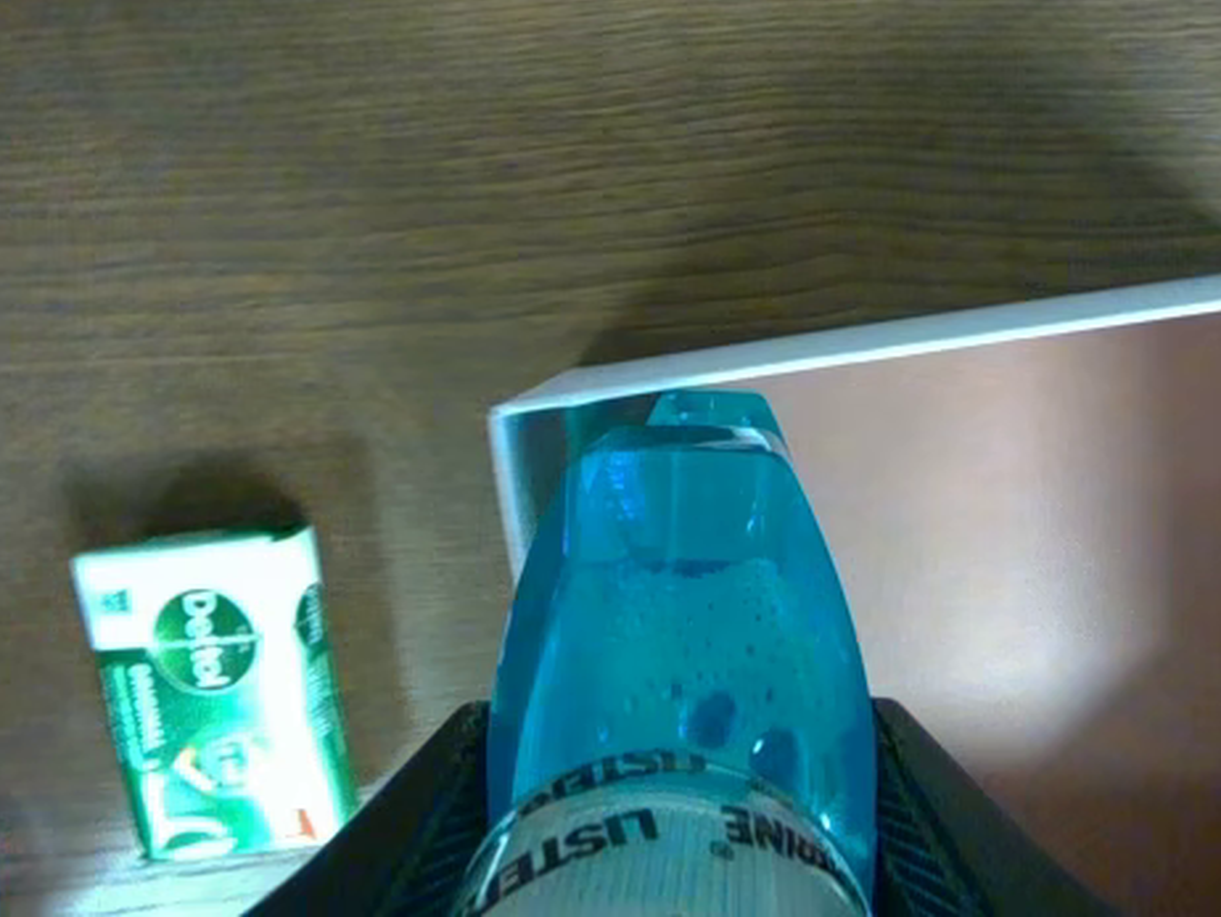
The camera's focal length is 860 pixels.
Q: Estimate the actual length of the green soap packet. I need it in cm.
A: 8.7
